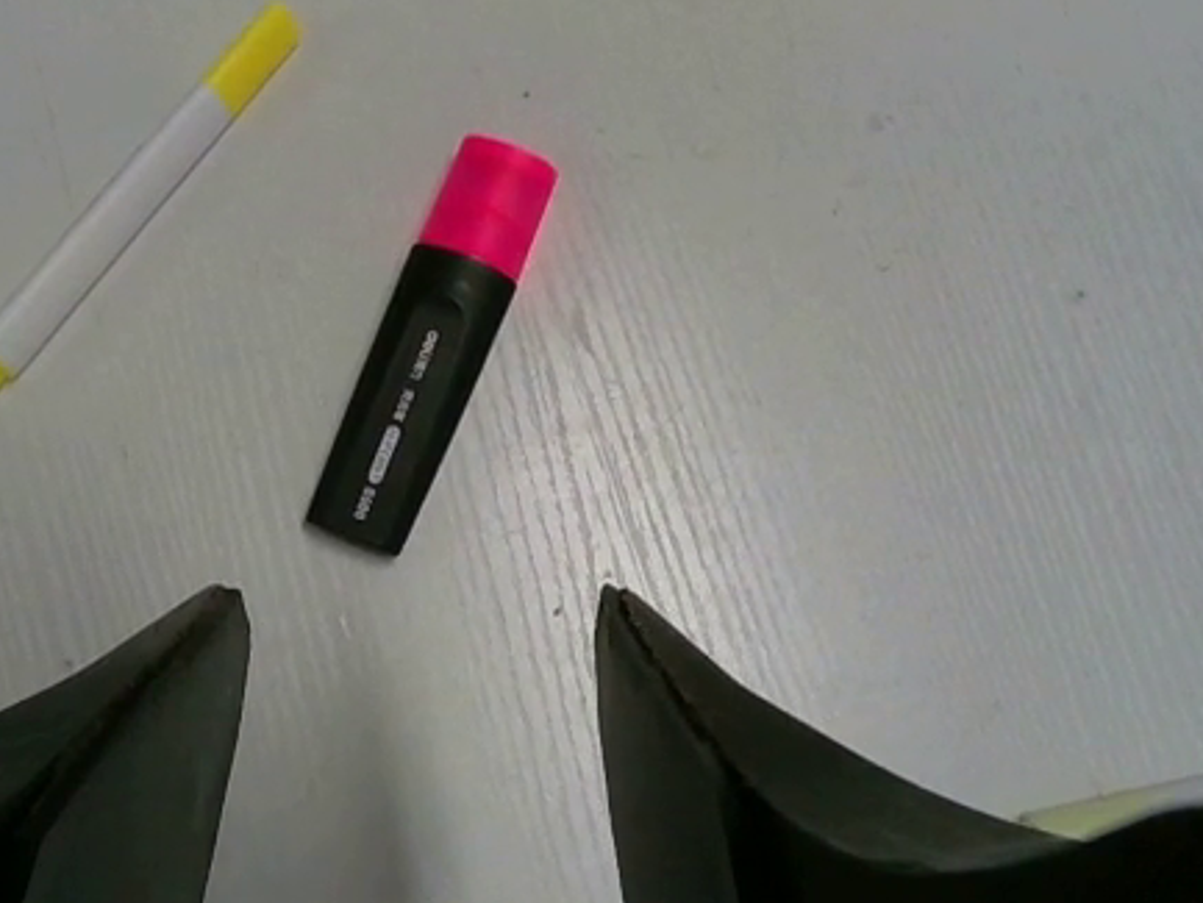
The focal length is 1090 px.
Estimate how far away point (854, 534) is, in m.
0.272
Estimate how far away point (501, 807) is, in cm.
25.5
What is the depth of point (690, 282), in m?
0.282
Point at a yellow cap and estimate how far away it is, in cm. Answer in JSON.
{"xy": [237, 76], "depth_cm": 27.6}
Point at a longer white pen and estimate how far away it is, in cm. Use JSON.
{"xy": [109, 226], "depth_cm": 26.8}
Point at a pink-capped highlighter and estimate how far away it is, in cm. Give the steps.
Position in the image: (459, 276)
Edge pixels: (346, 541), (515, 148)
Apparent size = √((515 − 346)² + (541 − 148)²) = 428 px
True size ≈ 10.5 cm
Distance from the camera = focal length × true size ÷ apparent size = 1090 × 10.5 ÷ 428 = 26.7 cm
